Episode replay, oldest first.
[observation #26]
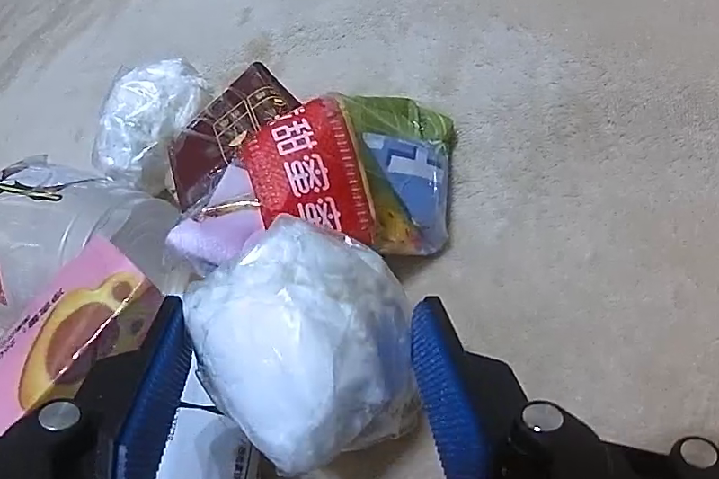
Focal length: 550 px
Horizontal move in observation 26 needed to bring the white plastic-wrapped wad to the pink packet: left.
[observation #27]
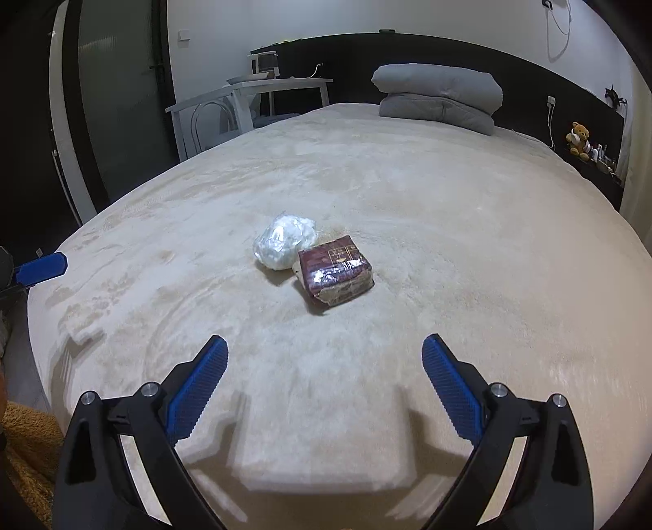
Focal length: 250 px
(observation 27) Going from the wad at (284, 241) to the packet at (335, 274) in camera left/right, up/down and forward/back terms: 4.5 centimeters to the right, 3.0 centimeters down and 2.0 centimeters back.
